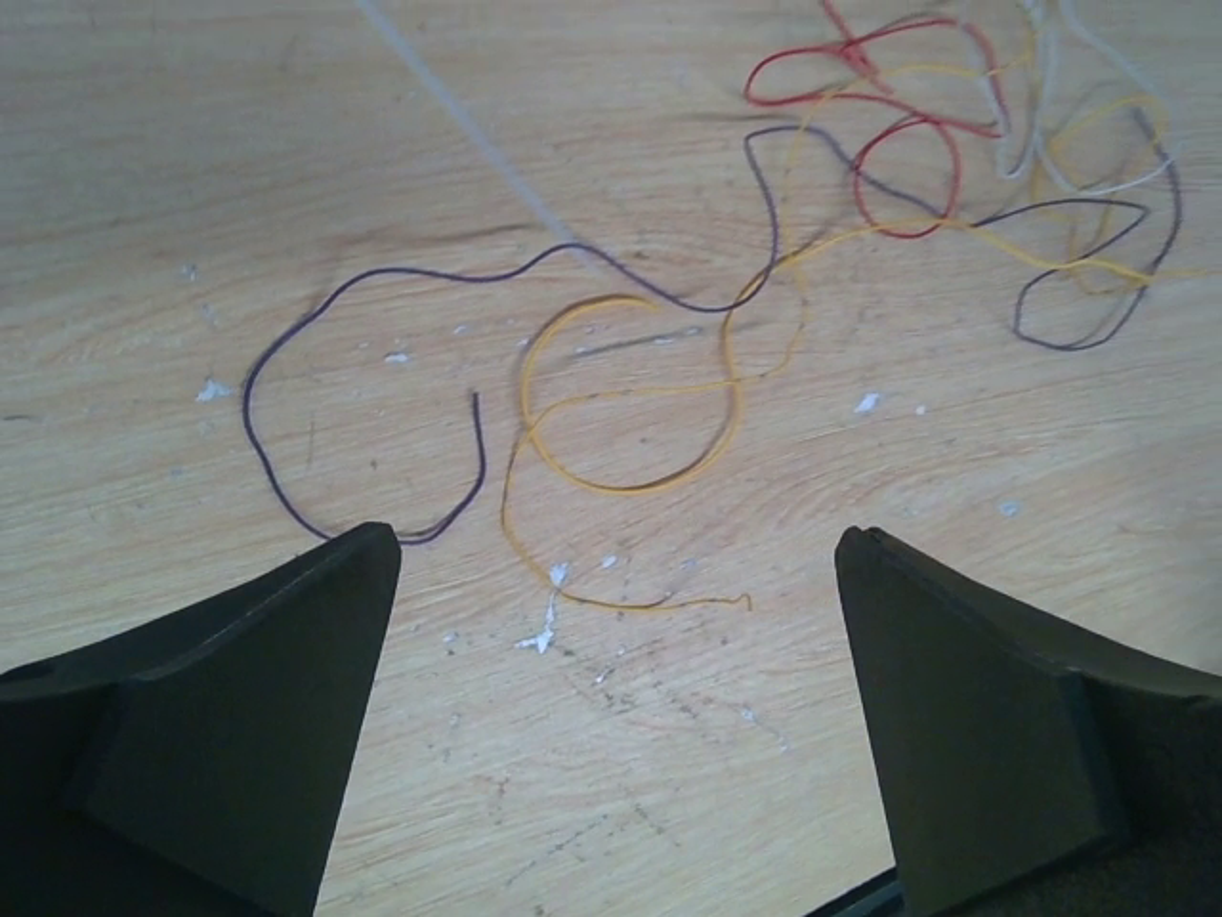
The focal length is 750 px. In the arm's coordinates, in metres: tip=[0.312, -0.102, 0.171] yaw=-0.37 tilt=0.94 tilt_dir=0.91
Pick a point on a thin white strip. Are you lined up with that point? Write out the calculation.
Thin white strip: at (396, 39)
Where the gripper would land, going straight down: (445, 507)
Offset right in the picture ≈ -0.021 m
Offset up in the picture ≈ 0.185 m
Picture right, in the arm's axes = (cos(yaw), sin(yaw)) = (cos(-0.37), sin(-0.37)) = (0.932, -0.362)
Picture up, in the arm's axes = (-sin(yaw), cos(yaw)) = (0.362, 0.932)
Move = offset right · picture right + offset up · picture up = -0.021 · (0.932, -0.362) + 0.185 · (0.362, 0.932) = (0.047, 0.180) m
New position = tip + move = (0.312, -0.102) + (0.047, 0.180) = (0.359, 0.078) m
Length of the move = √(0.047² + 0.180²) = 0.186 m
Lined up (within 0.02 m)? 0.186 ≥ 0.02, so no
